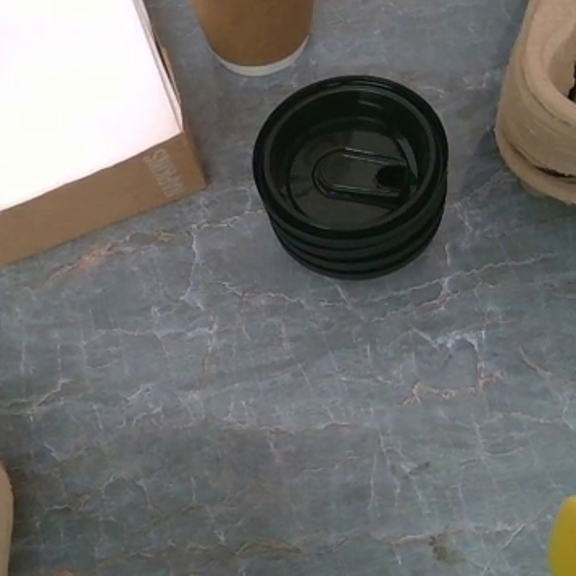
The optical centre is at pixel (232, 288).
**State the position of the lid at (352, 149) relative to the fingertips of the gripper as x, y, z values in centimeters, with the camera axes being x right, y down, z forward.**
(5.9, -10.4, 22.1)

